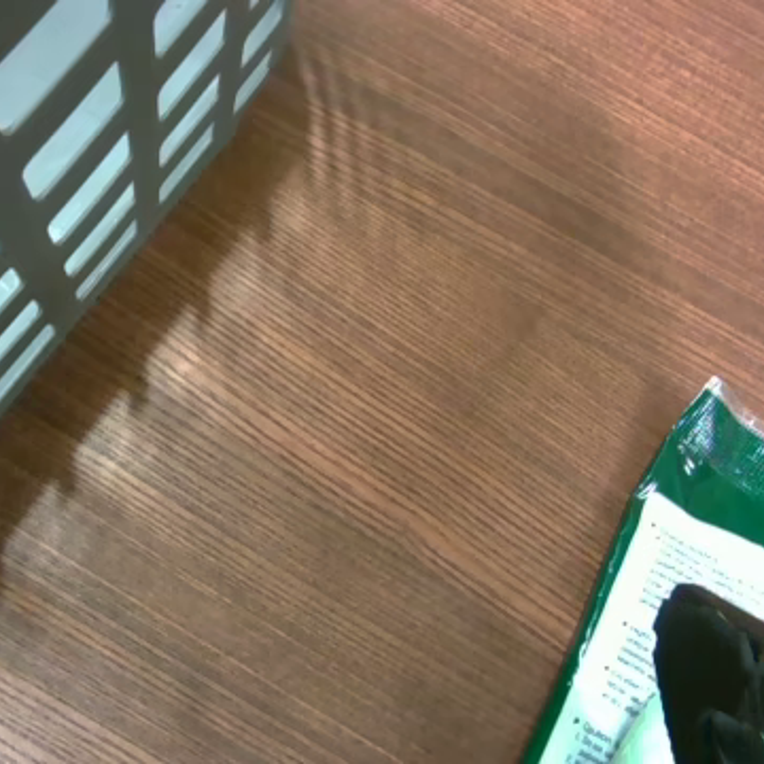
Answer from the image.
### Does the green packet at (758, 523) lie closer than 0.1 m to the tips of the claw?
no

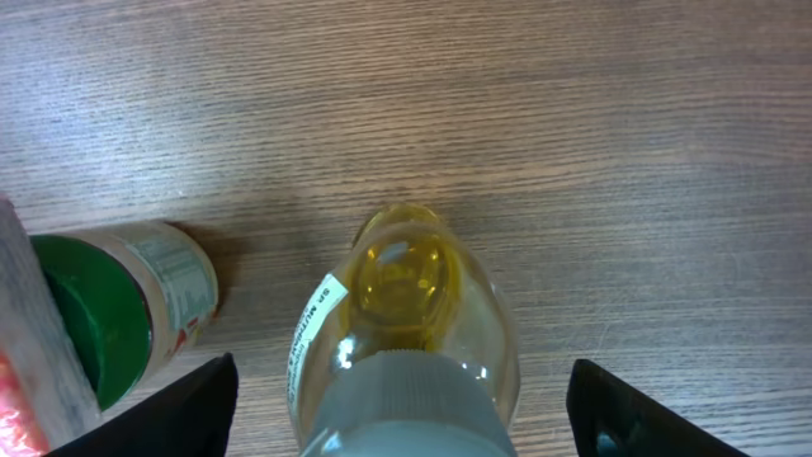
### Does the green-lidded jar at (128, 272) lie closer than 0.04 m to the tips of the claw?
no

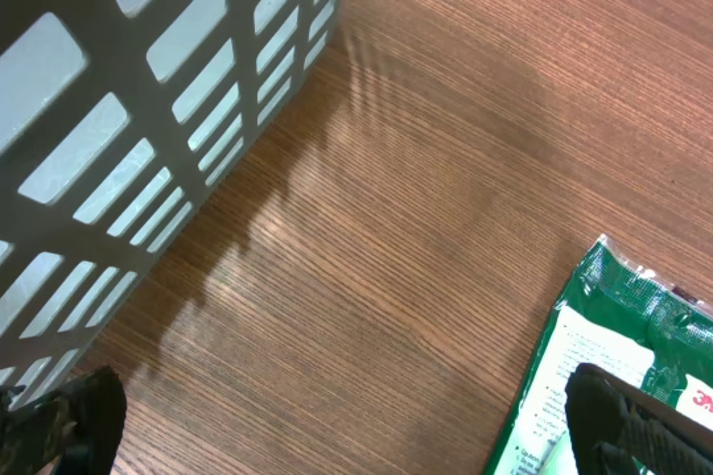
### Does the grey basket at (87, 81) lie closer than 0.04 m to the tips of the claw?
no

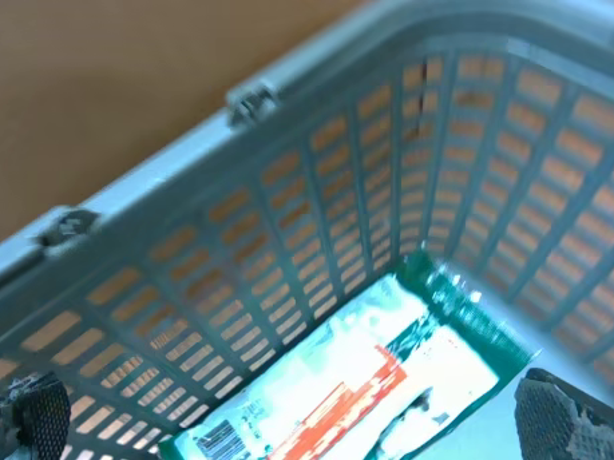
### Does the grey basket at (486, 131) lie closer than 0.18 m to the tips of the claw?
no

